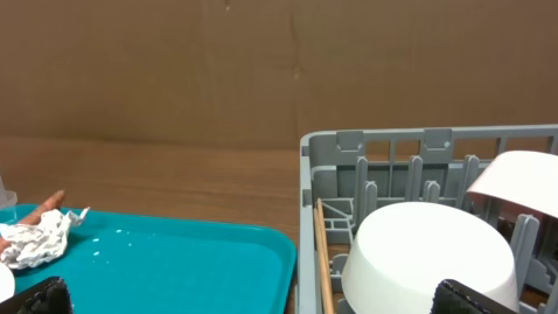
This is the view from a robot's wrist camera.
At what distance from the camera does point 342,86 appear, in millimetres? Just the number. 579
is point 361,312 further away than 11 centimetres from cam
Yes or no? Yes
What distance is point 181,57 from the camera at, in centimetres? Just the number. 62.2
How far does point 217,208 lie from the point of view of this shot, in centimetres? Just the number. 48.6
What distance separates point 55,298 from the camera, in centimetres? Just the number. 8.4
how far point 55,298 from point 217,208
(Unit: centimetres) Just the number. 40.4
